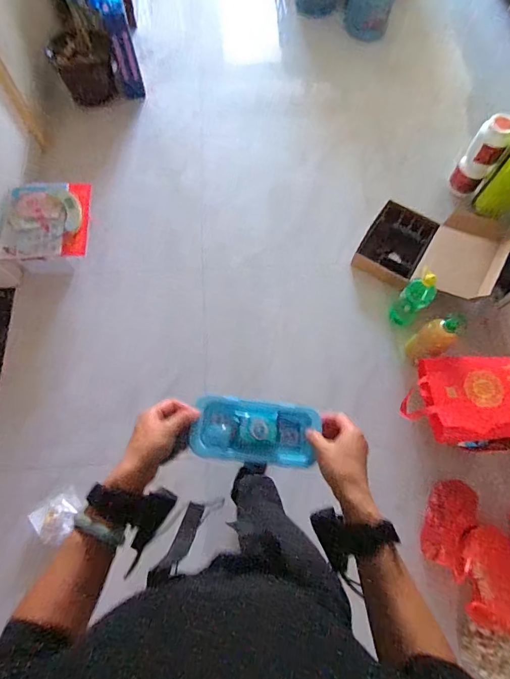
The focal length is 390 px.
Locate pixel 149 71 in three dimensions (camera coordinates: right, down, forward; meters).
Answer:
(-0.583, -1.482, 2.160)

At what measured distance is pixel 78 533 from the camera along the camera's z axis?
1.372ft

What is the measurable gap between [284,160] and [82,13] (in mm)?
1032

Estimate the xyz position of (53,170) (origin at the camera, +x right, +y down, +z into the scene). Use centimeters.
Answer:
(-105.0, -88.4, 203.8)

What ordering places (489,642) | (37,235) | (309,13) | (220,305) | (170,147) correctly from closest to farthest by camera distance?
(489,642) < (37,235) < (220,305) < (170,147) < (309,13)

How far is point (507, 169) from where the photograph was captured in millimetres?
1551

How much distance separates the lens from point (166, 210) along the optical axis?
72.13 inches

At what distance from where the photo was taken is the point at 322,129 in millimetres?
2156

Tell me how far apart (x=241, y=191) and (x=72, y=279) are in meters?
0.87

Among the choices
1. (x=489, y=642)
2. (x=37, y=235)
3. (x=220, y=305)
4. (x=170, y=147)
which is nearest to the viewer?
(x=489, y=642)

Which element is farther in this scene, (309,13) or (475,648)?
(309,13)

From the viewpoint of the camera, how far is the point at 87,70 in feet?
6.01

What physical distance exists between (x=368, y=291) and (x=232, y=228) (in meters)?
0.69

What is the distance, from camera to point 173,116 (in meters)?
2.04

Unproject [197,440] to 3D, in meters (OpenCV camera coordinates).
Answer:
(-0.078, 0.137, 0.530)

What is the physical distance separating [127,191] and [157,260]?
1.326ft

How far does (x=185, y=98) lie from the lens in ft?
7.03

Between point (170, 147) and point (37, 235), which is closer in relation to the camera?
point (37, 235)

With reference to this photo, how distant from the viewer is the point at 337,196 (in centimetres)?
181.1

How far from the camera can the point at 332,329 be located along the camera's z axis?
168.2cm

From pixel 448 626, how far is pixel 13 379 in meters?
1.69

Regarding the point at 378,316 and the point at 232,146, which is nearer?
the point at 378,316

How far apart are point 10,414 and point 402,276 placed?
159.5 cm
